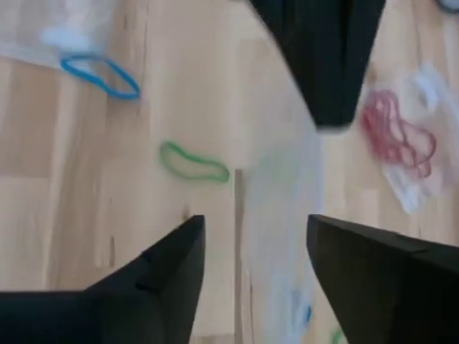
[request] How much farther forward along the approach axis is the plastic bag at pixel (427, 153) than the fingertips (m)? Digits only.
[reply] 0.283
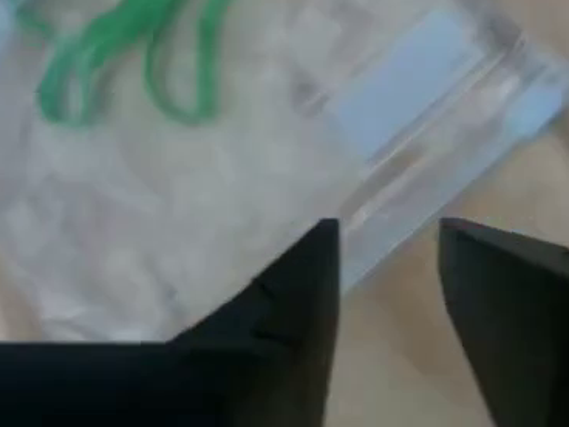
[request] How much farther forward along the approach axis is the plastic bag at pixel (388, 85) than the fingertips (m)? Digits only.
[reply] 0.047
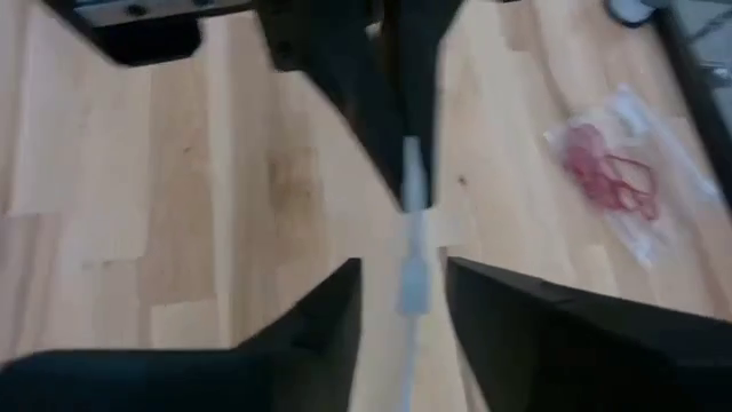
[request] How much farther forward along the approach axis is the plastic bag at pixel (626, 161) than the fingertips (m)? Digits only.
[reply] 0.291
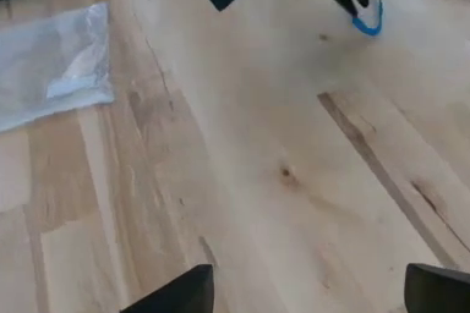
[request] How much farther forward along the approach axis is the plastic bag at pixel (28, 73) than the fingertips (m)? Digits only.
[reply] 0.292
